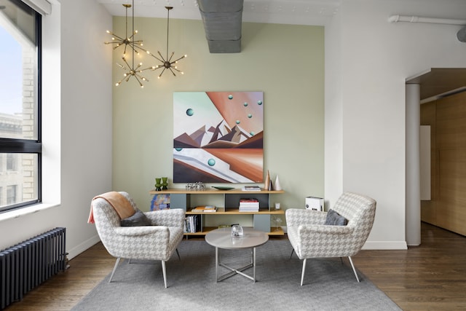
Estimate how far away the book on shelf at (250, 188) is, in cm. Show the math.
Opposite edges: (242, 188), (260, 188)
Actual size ≈ 29.6 cm
Size in the image = 260 - 242 = 18 px
Focal length ≈ 270 px
Depth = focal length * actual size / size in the image = 270 * 29.6 / 18 = 444.0 cm
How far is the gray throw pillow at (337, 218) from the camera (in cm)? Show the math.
Opposite edges: (325, 221), (348, 221)
Actual size ≈ 25.8 cm
Size in the image = 348 - 325 = 23 px
Depth = focal length * actual size / size in the image = 270 * 25.8 / 23 = 302.9 cm
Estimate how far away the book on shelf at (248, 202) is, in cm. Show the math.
Opposite edges: (239, 202), (259, 202)
Actual size ≈ 30.6 cm
Size in the image = 259 - 239 = 20 px
Depth = focal length * actual size / size in the image = 270 * 30.6 / 20 = 413.1 cm
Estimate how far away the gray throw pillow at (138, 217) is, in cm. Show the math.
Opposite edges: (120, 222), (151, 221)
Actual size ≈ 34.9 cm
Size in the image = sqrt((151 - 120)^2 + (222 - 221)^2) = 31 px
Depth = focal length * actual size / size in the image = 270 * 34.9 / 31 = 304.0 cm
